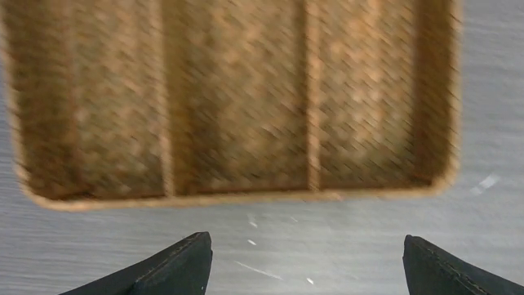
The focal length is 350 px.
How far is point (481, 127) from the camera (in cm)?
27.4
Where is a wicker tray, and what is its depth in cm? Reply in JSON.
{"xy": [191, 102], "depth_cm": 25.2}
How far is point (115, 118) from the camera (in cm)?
25.0
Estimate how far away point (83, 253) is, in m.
0.266
